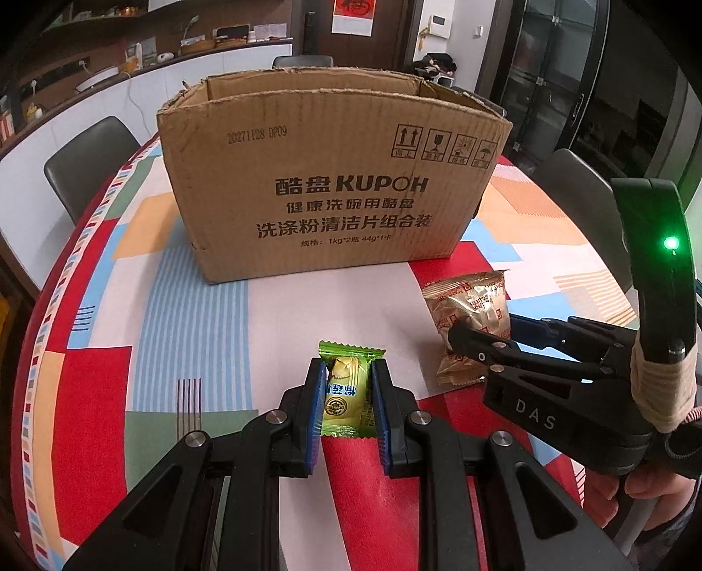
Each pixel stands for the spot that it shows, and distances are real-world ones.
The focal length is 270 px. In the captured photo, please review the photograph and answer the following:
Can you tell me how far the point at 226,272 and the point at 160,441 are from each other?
14.1 cm

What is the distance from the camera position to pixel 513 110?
1187mm

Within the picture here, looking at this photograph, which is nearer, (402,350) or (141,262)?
(402,350)

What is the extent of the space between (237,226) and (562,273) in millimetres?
379

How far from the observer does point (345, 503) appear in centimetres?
12.8

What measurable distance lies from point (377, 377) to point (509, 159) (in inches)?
75.86

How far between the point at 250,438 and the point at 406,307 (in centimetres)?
17.5

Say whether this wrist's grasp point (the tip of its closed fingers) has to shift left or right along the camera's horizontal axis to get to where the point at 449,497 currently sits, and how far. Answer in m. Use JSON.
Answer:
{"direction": "right", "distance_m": 0.022}

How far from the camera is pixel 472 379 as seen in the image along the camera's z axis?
175mm

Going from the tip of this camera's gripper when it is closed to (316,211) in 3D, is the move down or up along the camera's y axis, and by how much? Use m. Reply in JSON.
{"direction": "up", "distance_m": 0.094}

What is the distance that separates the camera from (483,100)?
0.604 meters

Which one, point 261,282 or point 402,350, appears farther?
point 261,282

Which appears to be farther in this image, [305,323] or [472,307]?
[305,323]

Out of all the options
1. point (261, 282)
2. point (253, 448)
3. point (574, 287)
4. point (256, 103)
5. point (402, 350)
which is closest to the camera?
point (253, 448)

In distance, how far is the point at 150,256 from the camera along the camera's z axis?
22.6cm

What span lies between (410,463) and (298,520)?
0.376 ft

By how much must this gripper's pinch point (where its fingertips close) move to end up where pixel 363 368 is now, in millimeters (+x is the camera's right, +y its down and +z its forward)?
(7, -4, -16)

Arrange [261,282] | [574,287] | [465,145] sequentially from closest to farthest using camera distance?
[465,145], [261,282], [574,287]

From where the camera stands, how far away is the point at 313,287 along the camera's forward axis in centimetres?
22.2

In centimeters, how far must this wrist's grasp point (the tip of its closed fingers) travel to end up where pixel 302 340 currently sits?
7.0

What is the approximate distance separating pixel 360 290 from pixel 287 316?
2.50 inches

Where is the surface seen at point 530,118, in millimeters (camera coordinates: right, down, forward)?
(1112, -1094, 1079)

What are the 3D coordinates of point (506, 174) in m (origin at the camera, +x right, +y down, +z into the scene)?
(0.329, -0.257, 0.445)

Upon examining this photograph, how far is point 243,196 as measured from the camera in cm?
15.1

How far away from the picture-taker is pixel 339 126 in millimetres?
127

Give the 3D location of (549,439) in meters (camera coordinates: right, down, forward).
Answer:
(0.077, 0.053, 0.070)

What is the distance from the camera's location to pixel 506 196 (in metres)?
0.378
